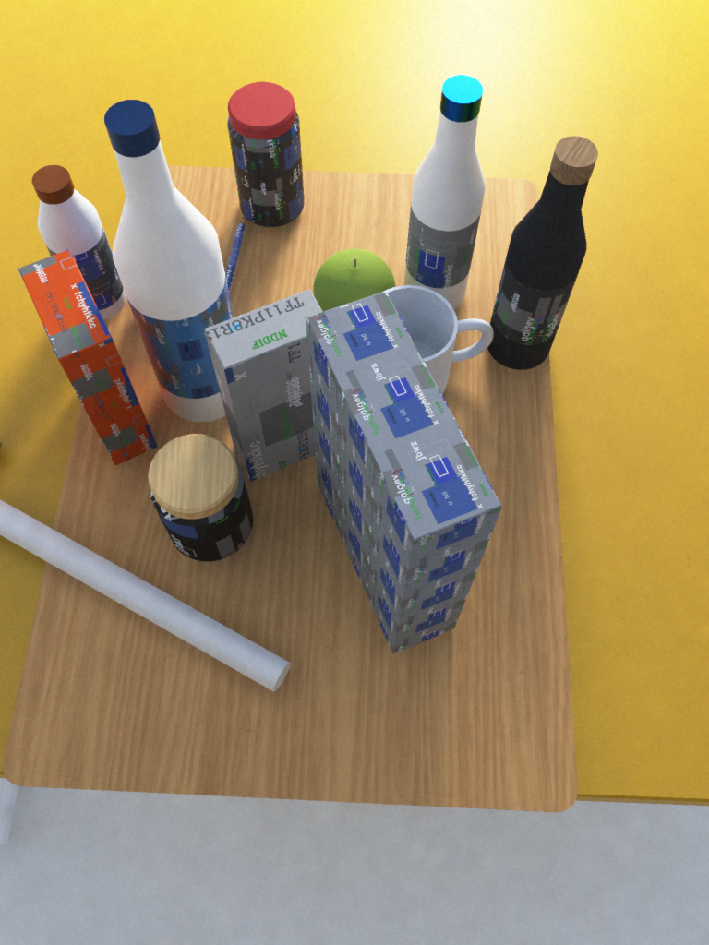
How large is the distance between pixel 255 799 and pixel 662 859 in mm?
704

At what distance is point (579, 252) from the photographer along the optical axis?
670 millimetres

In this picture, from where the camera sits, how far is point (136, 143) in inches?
20.34

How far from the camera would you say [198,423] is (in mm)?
769

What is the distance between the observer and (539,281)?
685mm

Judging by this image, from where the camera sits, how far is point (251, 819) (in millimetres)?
1494

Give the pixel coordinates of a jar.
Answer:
[266,153]

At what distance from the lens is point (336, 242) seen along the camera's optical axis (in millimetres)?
862

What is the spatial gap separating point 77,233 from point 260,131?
0.184 m

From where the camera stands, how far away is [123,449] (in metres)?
0.735

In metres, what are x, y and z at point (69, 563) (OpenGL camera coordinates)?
(-0.226, -0.072, -0.685)

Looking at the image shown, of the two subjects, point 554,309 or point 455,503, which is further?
point 554,309

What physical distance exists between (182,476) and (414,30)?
0.667 metres

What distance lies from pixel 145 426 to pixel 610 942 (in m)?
1.219

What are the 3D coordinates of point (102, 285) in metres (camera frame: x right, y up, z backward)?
(-0.227, 0.169, -0.781)

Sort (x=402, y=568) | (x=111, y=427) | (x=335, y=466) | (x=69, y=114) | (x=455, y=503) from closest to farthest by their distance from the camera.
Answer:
(x=455, y=503), (x=402, y=568), (x=335, y=466), (x=111, y=427), (x=69, y=114)

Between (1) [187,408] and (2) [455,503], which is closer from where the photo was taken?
(2) [455,503]

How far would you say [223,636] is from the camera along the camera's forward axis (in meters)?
0.658
